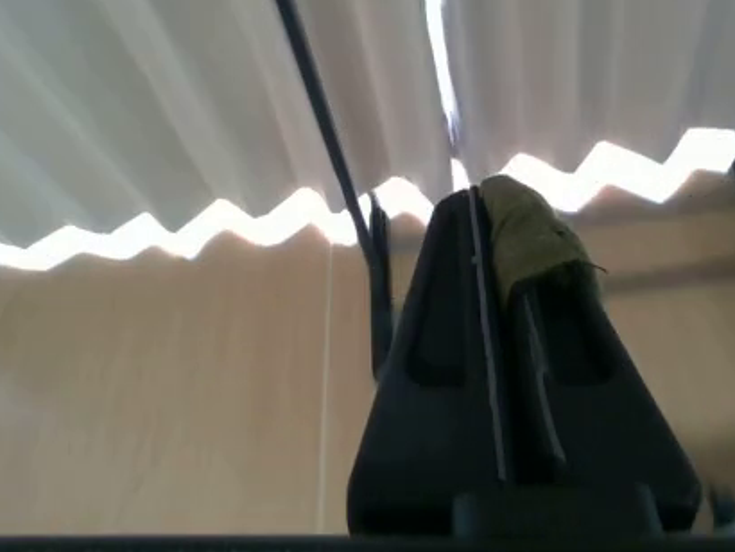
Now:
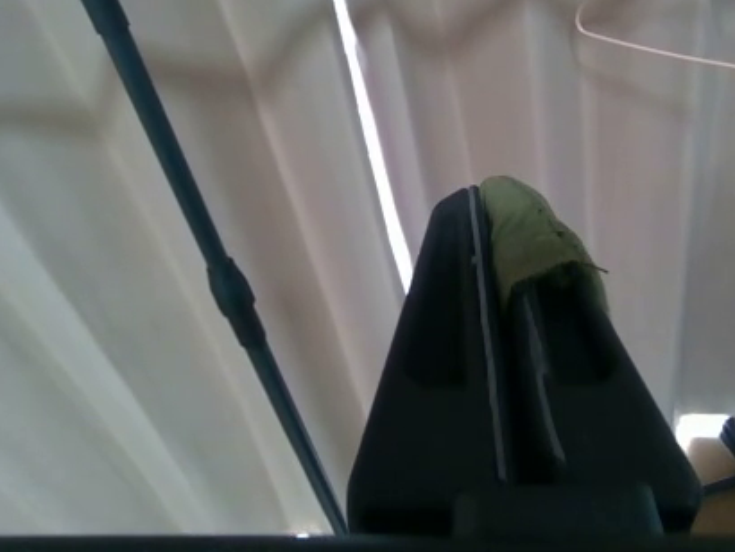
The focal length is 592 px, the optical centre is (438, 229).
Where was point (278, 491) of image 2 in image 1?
[284, 143]
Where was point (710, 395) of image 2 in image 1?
[725, 110]
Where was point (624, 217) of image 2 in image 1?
out of view
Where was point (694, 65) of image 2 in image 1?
out of view
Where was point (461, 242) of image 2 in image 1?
on the gripper
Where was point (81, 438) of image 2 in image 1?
[91, 38]
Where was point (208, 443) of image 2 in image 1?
[213, 63]
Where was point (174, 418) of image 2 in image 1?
[176, 20]
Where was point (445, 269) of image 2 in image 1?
on the gripper
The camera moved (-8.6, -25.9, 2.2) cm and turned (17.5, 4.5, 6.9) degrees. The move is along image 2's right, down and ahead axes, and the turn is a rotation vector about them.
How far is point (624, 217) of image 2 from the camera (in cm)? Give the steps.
Match in image 1: out of view, so can't triangulate
Depth ≈ 82.9 cm
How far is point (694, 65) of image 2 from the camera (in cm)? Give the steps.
Match in image 1: out of view, so can't triangulate
Depth ≈ 70.2 cm
